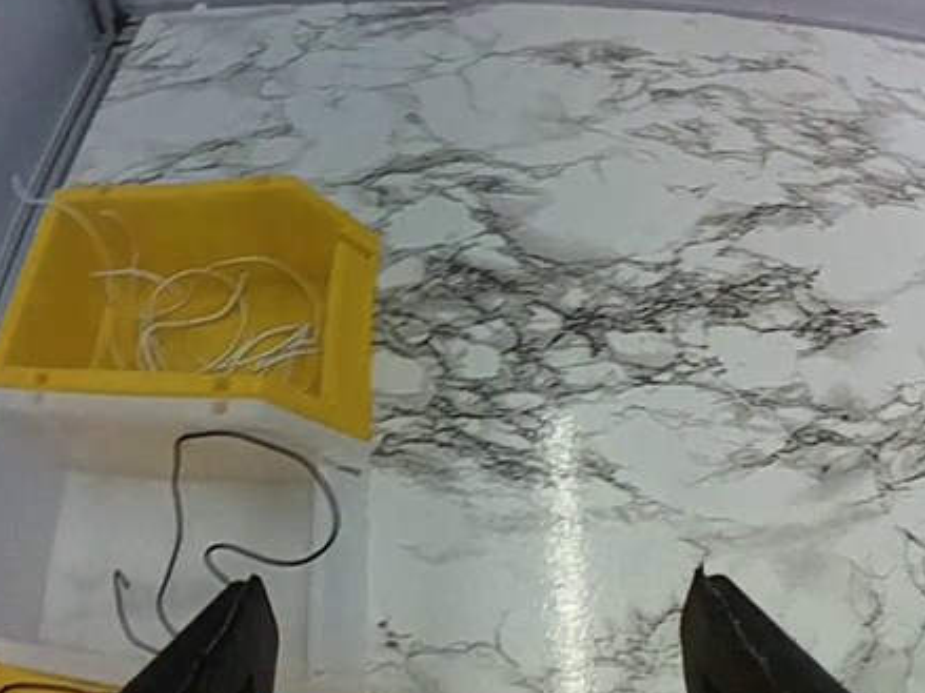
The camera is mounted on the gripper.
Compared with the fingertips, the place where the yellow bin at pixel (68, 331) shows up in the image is higher.
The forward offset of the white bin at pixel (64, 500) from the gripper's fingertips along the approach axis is 166 mm.
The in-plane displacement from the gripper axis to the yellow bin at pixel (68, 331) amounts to 212 mm to the left and 88 mm down.
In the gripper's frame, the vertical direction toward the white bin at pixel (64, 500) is down.
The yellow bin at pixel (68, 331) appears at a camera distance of 329 mm.
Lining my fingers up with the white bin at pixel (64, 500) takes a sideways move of 213 mm to the left.
